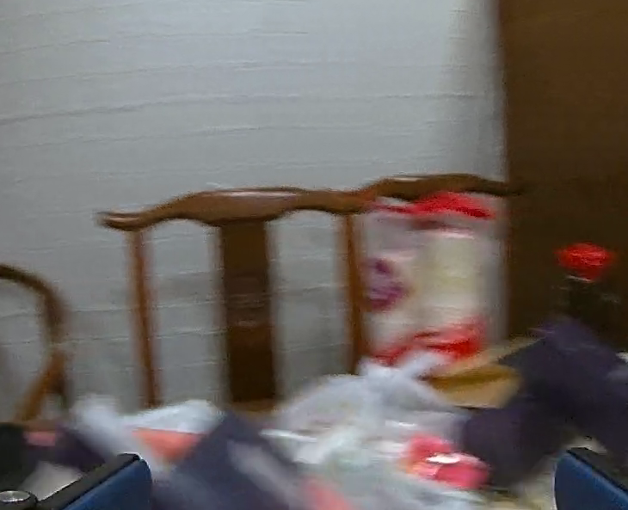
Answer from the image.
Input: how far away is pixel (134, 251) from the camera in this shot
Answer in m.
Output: 1.12 meters
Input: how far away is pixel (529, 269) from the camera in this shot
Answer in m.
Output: 1.62 meters
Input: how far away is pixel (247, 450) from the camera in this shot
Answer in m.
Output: 0.29 meters
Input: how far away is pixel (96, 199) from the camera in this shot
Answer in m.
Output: 1.42 meters
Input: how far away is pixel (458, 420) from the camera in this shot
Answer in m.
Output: 0.52 meters
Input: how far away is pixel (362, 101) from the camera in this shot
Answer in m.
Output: 1.54 meters
